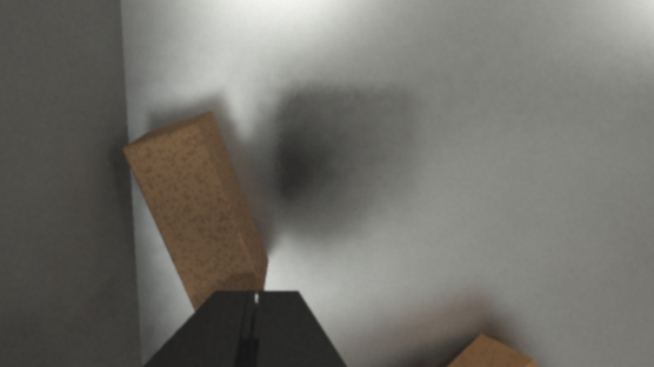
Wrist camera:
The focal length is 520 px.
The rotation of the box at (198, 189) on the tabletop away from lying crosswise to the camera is 72°.
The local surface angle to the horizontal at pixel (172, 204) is 0°.
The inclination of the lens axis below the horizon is 73°.
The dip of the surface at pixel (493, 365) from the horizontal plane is 90°.
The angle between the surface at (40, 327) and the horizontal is 90°.
